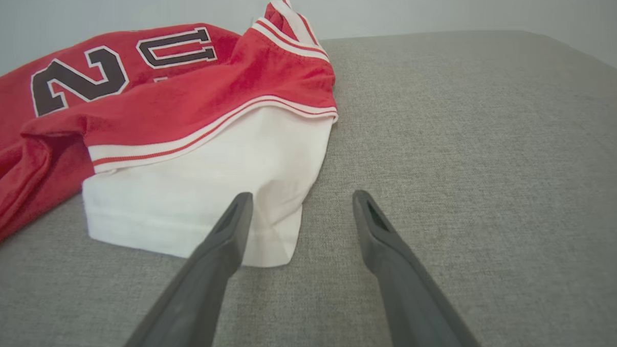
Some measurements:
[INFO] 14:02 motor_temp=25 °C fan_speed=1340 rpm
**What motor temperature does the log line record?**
The log line records a motor temperature of 25 °C.

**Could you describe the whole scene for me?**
A crumpled red and white garment with striped trim and large black characters outlined in white lies on the left side of a grey fabric-like surface. The right side of the surface is empty, and a pale wall is visible behind it. Two dark gripper fingers point into the view from the bottom edge.

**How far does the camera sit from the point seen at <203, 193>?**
About 5.3 in from the camera.

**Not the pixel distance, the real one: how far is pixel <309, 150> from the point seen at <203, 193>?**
Close to 2.6 in.

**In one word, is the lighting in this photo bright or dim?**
Dim

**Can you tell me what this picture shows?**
A red and white garment with dark lettering lies on a grey surface, with two dark gripper fingers reaching in from the bottom.

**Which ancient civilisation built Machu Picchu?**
Machu Picchu was built by the Inca.

